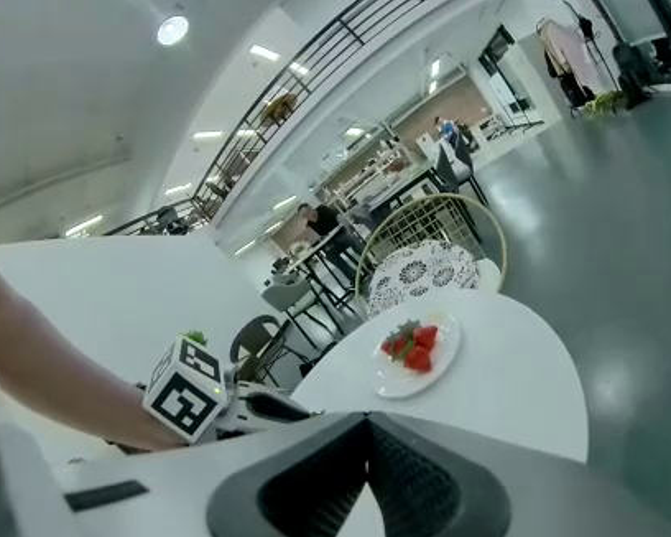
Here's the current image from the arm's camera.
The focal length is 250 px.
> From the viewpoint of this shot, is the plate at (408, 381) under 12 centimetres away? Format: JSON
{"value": false}
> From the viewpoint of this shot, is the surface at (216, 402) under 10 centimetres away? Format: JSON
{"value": false}
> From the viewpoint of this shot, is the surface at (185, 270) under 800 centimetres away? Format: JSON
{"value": true}
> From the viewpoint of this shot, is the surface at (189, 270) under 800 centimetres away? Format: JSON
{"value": true}
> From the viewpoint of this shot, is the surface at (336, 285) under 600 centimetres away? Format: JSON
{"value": true}
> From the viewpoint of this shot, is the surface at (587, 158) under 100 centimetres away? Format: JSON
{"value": false}
